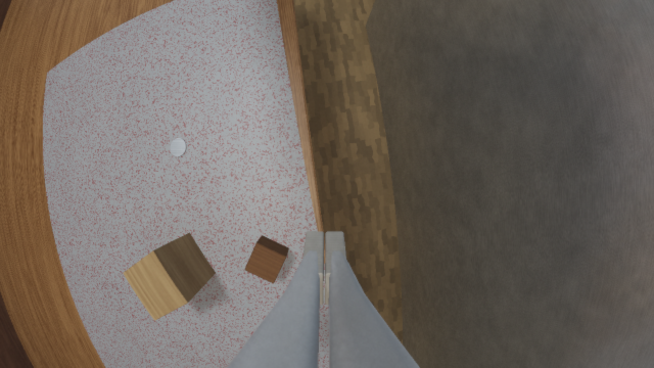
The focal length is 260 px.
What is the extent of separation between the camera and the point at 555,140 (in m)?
0.278

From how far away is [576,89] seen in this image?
0.216 metres

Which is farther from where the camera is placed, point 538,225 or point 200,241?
point 538,225

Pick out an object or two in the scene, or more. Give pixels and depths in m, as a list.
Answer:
- coin (178,147): 0.246 m
- block (267,259): 0.228 m

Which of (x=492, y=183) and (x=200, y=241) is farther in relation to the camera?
(x=492, y=183)

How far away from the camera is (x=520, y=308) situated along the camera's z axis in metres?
0.366

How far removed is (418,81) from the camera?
2.356 feet

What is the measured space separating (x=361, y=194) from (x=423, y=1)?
0.810 metres

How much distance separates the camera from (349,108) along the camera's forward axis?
1.128 meters

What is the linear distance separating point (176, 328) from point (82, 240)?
18.2cm

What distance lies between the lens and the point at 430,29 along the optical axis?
0.567 m

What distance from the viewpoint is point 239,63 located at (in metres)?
0.249

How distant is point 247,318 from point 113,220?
205 millimetres

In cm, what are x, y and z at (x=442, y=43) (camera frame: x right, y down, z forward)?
(28.5, -34.5, 53.2)

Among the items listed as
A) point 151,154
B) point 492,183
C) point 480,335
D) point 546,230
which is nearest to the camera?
point 151,154

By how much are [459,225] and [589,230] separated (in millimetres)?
389

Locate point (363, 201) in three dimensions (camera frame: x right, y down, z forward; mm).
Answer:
(161, 79, 1147)

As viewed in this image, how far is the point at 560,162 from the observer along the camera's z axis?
0.897ft
